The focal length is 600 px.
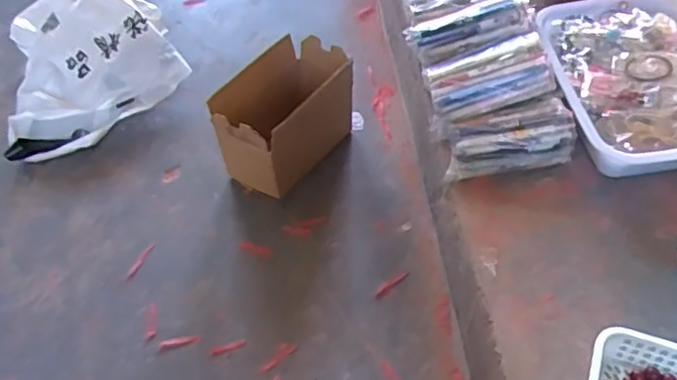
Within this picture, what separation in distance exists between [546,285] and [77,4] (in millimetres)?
906

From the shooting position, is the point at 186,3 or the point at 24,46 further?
the point at 186,3

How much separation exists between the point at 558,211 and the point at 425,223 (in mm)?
240

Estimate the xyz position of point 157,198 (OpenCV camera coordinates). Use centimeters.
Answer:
(-30.4, 1.5, 100.9)

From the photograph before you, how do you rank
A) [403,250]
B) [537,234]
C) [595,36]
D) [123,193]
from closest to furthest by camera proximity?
[537,234], [595,36], [403,250], [123,193]

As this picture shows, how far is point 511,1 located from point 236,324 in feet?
1.924

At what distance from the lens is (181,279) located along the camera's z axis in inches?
36.45

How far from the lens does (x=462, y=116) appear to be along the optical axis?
2.529ft

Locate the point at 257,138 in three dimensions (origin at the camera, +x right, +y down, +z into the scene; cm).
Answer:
(-11.5, -7.3, 85.1)

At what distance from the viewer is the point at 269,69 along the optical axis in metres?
0.927

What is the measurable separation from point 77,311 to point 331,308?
380mm

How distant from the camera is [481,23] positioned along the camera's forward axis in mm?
801

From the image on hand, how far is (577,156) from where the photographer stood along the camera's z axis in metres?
0.798

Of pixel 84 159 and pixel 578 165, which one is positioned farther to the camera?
pixel 84 159

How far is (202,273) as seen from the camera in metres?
0.932

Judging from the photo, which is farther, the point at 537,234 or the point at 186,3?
the point at 186,3

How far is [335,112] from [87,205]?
1.489ft

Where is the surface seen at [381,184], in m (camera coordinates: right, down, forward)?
(0.072, -0.010, 1.004)

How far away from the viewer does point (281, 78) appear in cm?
95.2

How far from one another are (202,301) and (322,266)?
18.7 cm

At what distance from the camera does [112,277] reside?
930mm

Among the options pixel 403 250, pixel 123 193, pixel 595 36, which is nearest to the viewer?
pixel 595 36

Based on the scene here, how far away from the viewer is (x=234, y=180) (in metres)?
0.994
